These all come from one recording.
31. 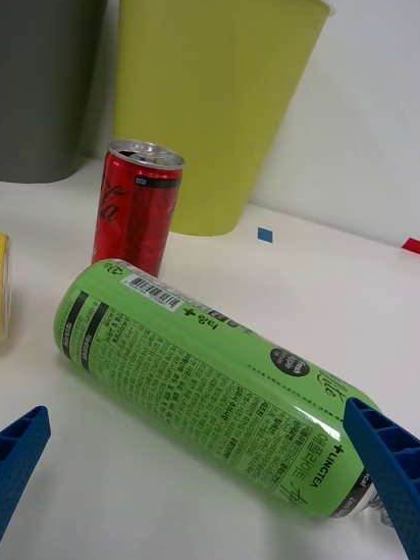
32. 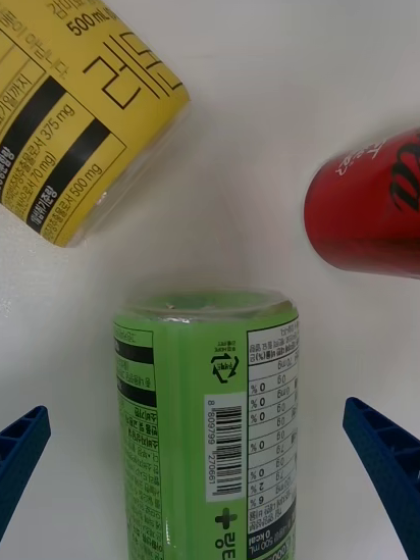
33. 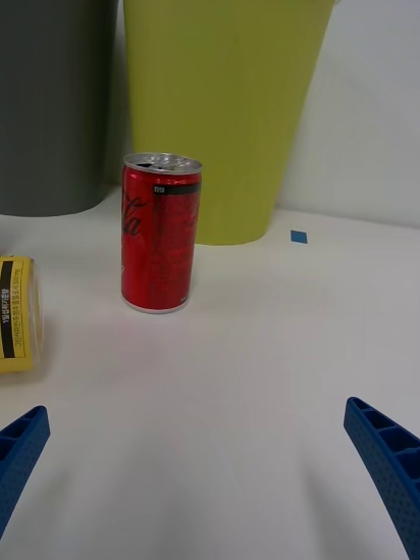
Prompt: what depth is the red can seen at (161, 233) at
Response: About 262 mm

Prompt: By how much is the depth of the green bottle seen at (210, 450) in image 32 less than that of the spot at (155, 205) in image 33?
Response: 140 mm

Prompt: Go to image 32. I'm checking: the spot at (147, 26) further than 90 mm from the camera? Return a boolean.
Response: True

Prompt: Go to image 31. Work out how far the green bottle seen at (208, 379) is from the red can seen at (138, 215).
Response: About 132 mm

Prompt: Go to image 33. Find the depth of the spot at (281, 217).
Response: About 530 mm

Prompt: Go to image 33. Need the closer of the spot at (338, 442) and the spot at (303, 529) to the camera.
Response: The spot at (303, 529)

